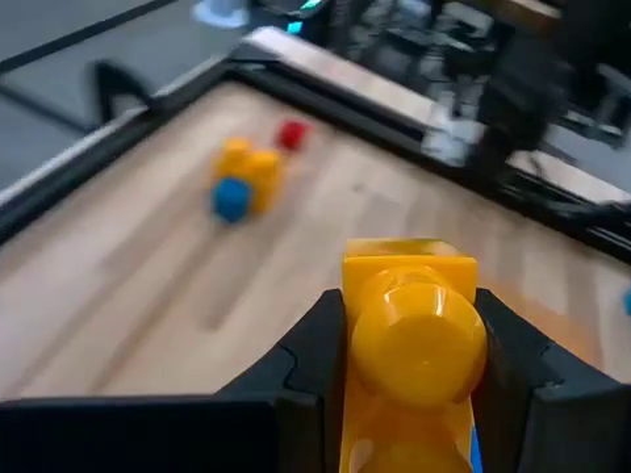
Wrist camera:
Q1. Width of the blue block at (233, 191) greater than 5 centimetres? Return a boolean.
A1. false

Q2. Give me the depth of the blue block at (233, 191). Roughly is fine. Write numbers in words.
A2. forty centimetres

